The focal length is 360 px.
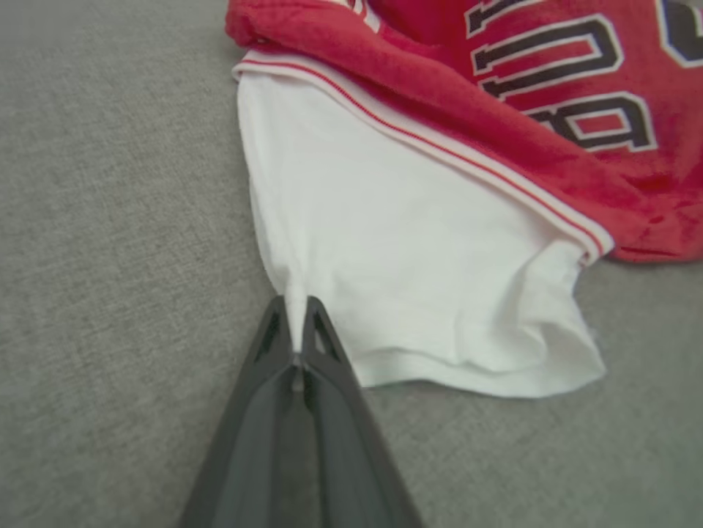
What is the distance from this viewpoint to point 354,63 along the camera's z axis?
0.145m

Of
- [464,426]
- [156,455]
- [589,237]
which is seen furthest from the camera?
[589,237]

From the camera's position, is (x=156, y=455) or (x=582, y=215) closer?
(x=156, y=455)

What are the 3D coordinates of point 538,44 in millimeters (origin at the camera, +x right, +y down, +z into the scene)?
(77, -91, 159)

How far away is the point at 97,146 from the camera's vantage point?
0.351 feet

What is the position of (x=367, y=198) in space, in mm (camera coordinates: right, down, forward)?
(5, -23, 129)

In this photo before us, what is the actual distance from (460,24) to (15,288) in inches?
7.87

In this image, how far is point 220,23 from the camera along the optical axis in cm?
17.8

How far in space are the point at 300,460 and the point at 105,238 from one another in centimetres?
7.7

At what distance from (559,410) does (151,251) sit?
131mm

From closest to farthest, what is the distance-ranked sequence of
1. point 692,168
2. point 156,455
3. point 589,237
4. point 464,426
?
1. point 156,455
2. point 464,426
3. point 589,237
4. point 692,168

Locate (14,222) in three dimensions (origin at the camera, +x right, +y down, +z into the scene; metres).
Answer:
(-0.090, -0.011, 0.084)

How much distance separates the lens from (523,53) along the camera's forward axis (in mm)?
163

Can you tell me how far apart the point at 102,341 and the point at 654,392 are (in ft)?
0.584

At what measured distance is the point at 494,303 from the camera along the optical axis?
11.9 centimetres

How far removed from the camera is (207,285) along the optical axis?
0.310 ft

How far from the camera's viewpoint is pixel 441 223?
131 millimetres

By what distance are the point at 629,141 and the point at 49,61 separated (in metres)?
0.235

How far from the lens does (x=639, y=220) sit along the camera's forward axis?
15.4 cm

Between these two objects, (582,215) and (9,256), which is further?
(582,215)

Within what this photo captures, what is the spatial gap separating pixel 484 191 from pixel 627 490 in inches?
4.18

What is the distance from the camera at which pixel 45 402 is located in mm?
67
